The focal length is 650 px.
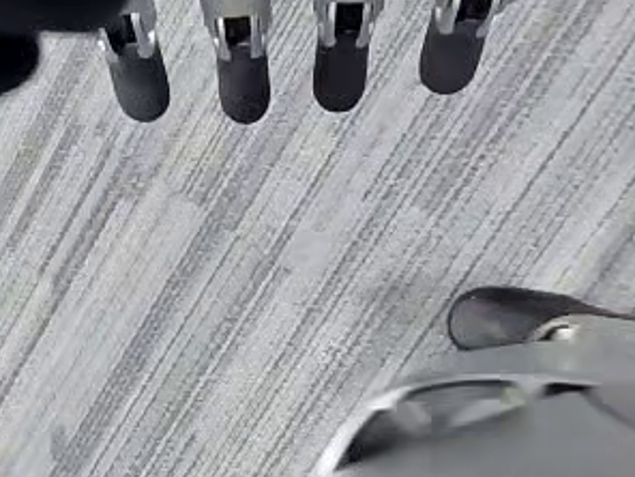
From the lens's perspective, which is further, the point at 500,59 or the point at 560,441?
the point at 500,59

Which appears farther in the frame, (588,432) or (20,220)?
(20,220)

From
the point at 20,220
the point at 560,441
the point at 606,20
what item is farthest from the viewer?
the point at 20,220

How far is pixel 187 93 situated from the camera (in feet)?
2.257

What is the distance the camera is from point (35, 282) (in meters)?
0.722

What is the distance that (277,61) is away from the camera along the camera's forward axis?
66.1 centimetres

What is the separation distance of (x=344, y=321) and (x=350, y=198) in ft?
0.384

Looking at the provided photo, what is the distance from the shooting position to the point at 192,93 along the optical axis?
2.251 ft

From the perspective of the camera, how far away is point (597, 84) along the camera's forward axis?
593mm

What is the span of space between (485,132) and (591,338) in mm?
387

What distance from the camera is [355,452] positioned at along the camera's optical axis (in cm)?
20.5

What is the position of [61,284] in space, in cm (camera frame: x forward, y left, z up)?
(71.3, 29.5, -5.4)

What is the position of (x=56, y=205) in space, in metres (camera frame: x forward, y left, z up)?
(0.722, 0.305, 0.039)

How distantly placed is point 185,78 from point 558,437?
605 mm

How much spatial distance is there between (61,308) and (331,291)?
1.039ft

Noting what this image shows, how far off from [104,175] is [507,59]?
428mm

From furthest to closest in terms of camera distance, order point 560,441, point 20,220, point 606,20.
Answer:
point 20,220 > point 606,20 > point 560,441

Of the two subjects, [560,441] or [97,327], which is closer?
[560,441]

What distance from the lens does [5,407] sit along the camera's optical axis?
0.724m

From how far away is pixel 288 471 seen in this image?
2.080ft

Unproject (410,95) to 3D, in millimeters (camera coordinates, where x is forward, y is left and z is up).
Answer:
(629, -85, 135)

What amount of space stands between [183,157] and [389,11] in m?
0.253

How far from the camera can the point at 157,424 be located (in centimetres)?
67.2
